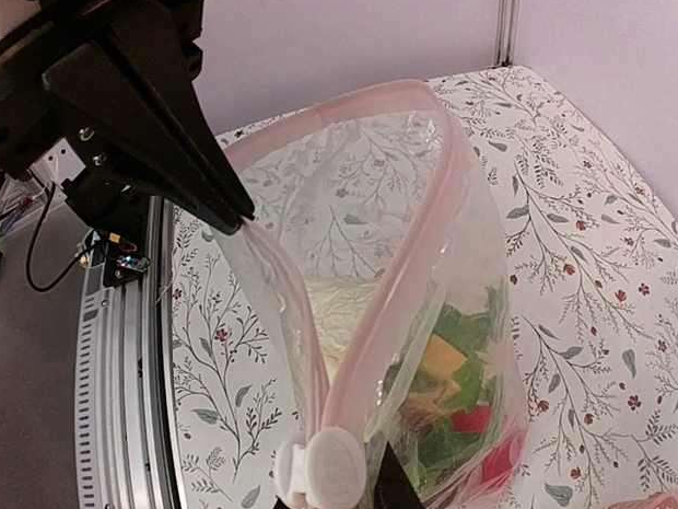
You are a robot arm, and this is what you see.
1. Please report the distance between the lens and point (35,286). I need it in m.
0.496
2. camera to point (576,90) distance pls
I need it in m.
0.525
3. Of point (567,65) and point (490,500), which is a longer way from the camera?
point (567,65)
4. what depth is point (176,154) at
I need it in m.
0.102
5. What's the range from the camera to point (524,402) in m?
0.308
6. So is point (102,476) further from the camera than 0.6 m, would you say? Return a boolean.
false
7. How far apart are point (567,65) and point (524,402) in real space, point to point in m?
0.574
